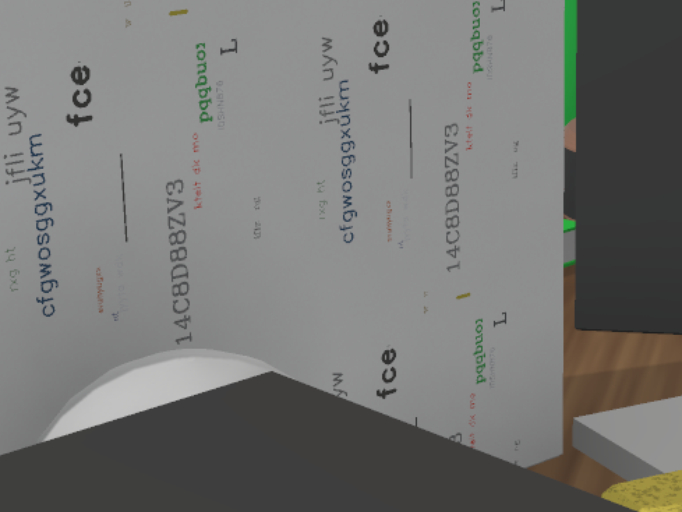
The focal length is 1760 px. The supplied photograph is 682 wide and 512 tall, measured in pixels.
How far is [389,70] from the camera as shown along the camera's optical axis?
37.9 cm

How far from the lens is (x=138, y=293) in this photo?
349mm

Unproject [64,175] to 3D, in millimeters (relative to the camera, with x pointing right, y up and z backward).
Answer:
(-53, 15, -333)

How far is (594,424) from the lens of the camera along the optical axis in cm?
43.9

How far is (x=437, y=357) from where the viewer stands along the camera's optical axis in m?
0.405

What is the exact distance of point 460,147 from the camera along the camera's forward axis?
1.301ft

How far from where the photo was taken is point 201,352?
0.321 metres

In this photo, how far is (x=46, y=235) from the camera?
333mm

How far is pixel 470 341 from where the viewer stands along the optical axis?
411 millimetres

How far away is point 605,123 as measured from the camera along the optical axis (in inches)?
20.19
